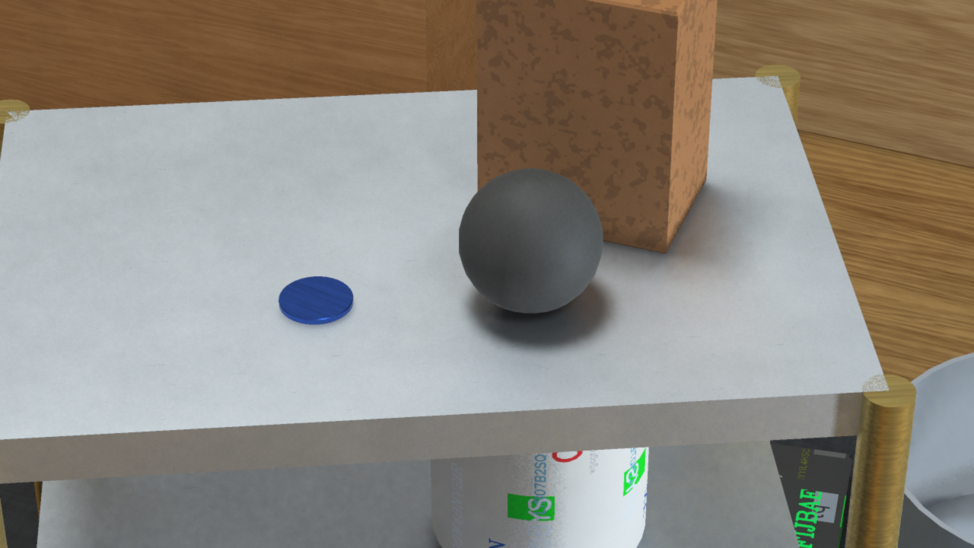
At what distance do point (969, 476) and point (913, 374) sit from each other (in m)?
1.18

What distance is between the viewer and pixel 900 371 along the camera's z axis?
8.155 feet

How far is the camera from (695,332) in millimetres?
737

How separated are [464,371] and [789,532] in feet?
0.64

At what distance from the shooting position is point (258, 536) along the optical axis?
867 millimetres

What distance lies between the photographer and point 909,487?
50.62 inches

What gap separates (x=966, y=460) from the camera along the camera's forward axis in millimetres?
1303

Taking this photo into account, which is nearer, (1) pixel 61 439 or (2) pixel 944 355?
(1) pixel 61 439

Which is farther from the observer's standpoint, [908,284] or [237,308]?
[908,284]

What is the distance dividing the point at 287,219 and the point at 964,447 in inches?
23.92

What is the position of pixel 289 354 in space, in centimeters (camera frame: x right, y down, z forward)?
(-5.8, 2.3, 72.9)

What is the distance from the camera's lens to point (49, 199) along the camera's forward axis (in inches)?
31.32

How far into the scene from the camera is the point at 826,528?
1.28m

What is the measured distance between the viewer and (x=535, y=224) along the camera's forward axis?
718 millimetres

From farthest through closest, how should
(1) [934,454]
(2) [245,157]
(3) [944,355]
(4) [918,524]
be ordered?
1. (3) [944,355]
2. (1) [934,454]
3. (4) [918,524]
4. (2) [245,157]

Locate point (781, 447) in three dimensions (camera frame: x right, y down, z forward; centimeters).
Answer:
(15.7, 9.2, 132.9)

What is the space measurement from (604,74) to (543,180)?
0.04 metres
